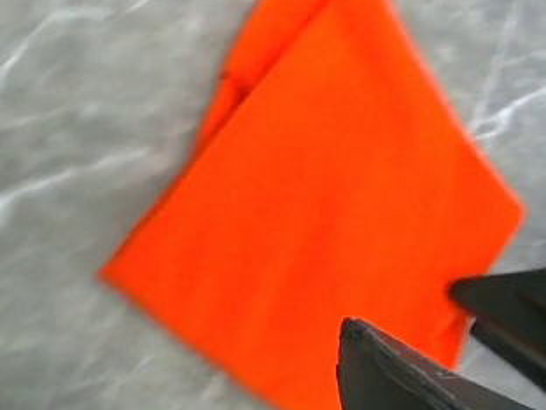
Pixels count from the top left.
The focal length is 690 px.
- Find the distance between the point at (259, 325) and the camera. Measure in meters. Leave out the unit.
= 0.366
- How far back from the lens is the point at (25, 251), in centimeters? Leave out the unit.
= 29.6
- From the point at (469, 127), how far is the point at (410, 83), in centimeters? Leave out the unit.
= 11.3
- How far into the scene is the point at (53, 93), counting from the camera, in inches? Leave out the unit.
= 12.1
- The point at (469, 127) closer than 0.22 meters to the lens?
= No.
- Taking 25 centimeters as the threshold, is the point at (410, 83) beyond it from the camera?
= Yes.
